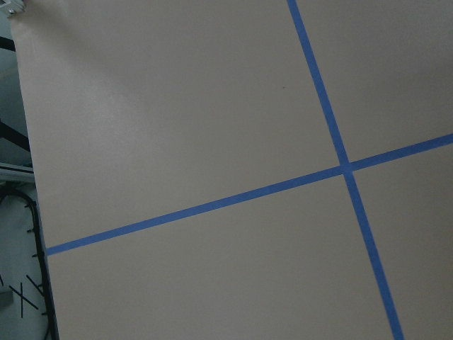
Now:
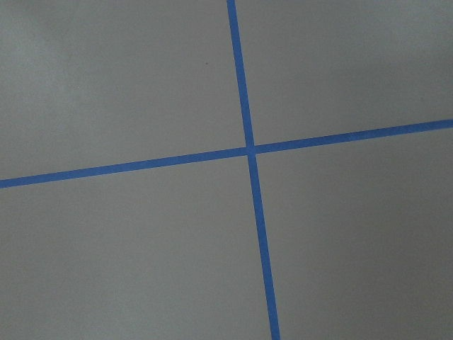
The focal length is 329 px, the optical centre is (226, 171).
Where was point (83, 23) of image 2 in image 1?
[157, 71]
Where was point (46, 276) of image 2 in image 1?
[155, 322]
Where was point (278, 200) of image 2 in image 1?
[386, 217]
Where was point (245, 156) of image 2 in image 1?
[342, 175]
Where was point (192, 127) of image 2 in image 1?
[280, 153]
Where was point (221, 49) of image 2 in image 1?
[296, 70]
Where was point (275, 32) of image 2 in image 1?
[351, 43]
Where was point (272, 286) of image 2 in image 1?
[396, 312]
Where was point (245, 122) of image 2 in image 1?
[334, 140]
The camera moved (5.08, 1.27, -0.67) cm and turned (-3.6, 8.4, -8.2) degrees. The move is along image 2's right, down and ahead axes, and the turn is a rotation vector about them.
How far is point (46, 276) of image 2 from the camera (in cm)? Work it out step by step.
Match in image 1: (155, 322)
Lens distortion: small
Without the rotation = (155, 322) rotated by (3.6, -8.4, 8.2) degrees = (85, 289)
Parallax in x = 85 − 46 = 39 px
Pixels from centre = 85 − 226 = -141 px
Depth = (focal length × move right − pixels from centre × move ahead) / parallax = (329 × 5.08 − (-141) × (-0.67)) / 39 = (1671.32 − 94.47) / 39 = 1576.85 / 39 = 40.4 cm
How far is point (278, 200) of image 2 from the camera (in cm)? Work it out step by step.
Match in image 1: (386, 217)
Lens distortion: small
Without the rotation = (386, 217) rotated by (3.6, -8.4, 8.2) degrees = (323, 212)
Parallax in x = 323 − 278 = 45 px
Pixels from centre = 323 − 226 = 97 px
Depth = (focal length × move right − pixels from centre × move ahead) / parallax = (329 × 5.08 − 97 × (-0.67)) / 45 = (1671.32 − (-64.99)) / 45 = 1736.31 / 45 = 38.6 cm
